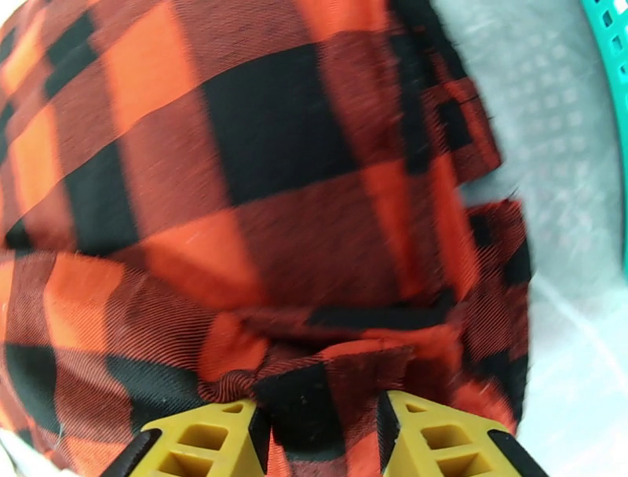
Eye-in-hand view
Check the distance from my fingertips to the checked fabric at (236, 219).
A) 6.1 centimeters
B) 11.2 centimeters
A

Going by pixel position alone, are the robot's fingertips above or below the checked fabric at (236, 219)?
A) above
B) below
B

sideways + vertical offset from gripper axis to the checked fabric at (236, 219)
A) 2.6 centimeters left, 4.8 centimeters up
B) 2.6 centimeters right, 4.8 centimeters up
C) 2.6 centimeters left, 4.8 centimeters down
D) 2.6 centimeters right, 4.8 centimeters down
A

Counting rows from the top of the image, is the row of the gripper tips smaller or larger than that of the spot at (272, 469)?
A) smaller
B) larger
A

